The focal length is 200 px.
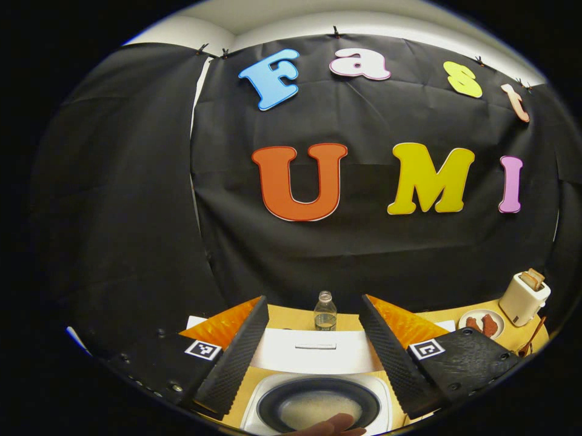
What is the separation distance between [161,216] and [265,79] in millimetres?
656

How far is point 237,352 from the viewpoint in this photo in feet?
0.246

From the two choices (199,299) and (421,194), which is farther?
(199,299)

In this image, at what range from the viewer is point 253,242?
68.4cm

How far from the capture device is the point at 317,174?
0.584 meters

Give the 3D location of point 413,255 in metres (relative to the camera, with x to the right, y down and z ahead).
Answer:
(0.426, 0.153, 0.567)

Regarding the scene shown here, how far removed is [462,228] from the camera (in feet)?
1.621

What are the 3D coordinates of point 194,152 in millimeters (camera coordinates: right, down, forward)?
(-382, -283, 645)

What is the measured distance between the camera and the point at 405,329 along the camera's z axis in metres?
0.079

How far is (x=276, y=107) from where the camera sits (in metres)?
0.557

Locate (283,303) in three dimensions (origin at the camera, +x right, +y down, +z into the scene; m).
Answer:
(-0.044, 0.406, 0.741)

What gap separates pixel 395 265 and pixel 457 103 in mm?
743

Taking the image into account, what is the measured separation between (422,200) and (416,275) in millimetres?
325

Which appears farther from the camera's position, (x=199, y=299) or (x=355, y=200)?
(x=199, y=299)

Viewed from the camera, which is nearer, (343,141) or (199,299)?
(343,141)

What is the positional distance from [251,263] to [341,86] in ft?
2.598

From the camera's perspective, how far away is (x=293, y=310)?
62.9 centimetres

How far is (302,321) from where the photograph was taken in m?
0.556

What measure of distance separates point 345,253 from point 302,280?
20.2 cm

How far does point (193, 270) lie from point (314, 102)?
0.801 meters

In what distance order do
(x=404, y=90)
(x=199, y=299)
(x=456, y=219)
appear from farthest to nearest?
(x=199, y=299)
(x=456, y=219)
(x=404, y=90)

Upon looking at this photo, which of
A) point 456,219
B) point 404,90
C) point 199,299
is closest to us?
point 404,90

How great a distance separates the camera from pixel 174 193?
59.0cm
